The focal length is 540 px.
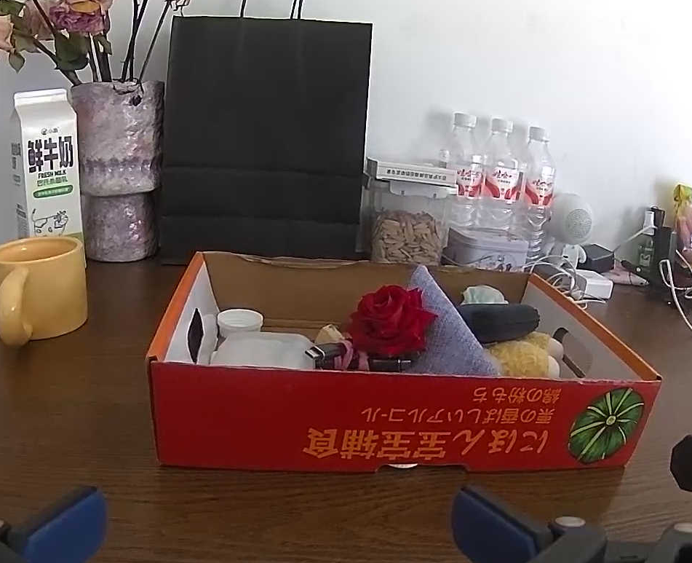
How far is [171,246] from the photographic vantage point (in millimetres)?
679

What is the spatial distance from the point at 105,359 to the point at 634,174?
0.886 m

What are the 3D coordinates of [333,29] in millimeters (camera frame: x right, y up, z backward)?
(-8, 315, -628)

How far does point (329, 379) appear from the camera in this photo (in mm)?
282

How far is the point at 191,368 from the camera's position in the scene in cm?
27.1

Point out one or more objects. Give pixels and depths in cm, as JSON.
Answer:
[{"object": "rose", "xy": [389, 323], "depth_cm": 36.3}, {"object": "red box", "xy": [400, 432], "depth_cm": 30.0}]

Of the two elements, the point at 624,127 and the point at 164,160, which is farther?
the point at 624,127

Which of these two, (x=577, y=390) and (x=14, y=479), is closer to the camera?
(x=14, y=479)

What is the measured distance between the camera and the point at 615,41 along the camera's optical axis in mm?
787

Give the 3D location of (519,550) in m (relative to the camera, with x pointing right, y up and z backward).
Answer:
(0.037, -0.052, -0.096)

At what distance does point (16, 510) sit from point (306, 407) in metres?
0.174

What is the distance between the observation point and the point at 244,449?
29.3 cm

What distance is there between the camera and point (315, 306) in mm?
509

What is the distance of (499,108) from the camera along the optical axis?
0.798 meters

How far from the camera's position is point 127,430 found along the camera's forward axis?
1.071ft

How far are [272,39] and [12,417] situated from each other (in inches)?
20.67

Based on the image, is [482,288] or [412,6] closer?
[482,288]

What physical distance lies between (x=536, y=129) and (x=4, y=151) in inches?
31.92
